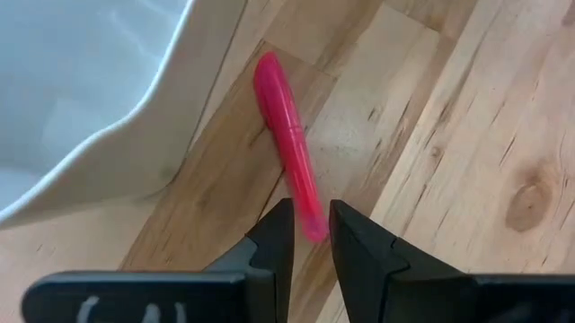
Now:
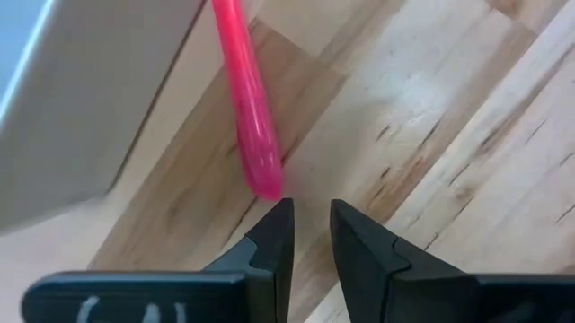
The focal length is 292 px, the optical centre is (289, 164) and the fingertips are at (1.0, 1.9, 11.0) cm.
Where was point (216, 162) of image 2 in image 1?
[239, 155]
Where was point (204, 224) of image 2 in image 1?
[232, 214]
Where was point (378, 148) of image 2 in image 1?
[371, 125]
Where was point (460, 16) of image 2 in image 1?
[406, 33]
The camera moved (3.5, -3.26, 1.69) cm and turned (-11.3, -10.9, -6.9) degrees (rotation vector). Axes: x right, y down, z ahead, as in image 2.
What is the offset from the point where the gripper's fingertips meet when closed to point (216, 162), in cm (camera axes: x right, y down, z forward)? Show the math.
In image 1: (239, 155)
Lens distortion: small
With the camera's turn undone = (239, 155) rotated by (11.3, 10.9, 6.9) degrees = (299, 94)
Parallax in x = 299 − 216 = 83 px
Pixels from centre = 299 − 289 = 10 px
Depth = (focal length × move right − pixels from centre × move ahead) / parallax = (292 × 3.5 − 10 × 1.69) / 83 = (1022 − 16.9) / 83 = 1005.1 / 83 = 12.1 cm
Right of the camera = (x − centre x) × depth / focal length = (216 − 289) × 12.1 / 292 = -3.0 cm
Down from the camera = (y − centre y) × depth / focal length = (162 − 164) × 12.1 / 292 = -0.1 cm
Offset = (right, down, depth) − fingertips = (-3.0, -0.1, 12.1) − (1.0, 1.9, 11.0) = (-4.0, -2.0, 1.1) cm
Would closing now pinch that exact spot? no
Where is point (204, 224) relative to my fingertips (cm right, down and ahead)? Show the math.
In image 1: (232, 214)
Lens distortion: small
With the camera's turn undone = (232, 214) rotated by (11.3, 10.9, 6.9) degrees = (287, 152)
Parallax in x = 287 − 204 = 83 px
Pixels from centre = 287 − 289 = -2 px
Depth = (focal length × move right − pixels from centre × move ahead) / parallax = (292 × 3.5 − (-2) × 1.69) / 83 = (1022 − (-3.38)) / 83 = 1025.38 / 83 = 12.4 cm
Right of the camera = (x − centre x) × depth / focal length = (204 − 289) × 12.4 / 292 = -3.6 cm
Down from the camera = (y − centre y) × depth / focal length = (224 − 164) × 12.4 / 292 = 2.5 cm
Offset = (right, down, depth) − fingertips = (-3.6, 2.5, 12.4) − (1.0, 1.9, 11.0) = (-4.6, 0.6, 1.4) cm
Would closing now pinch that exact spot? maybe
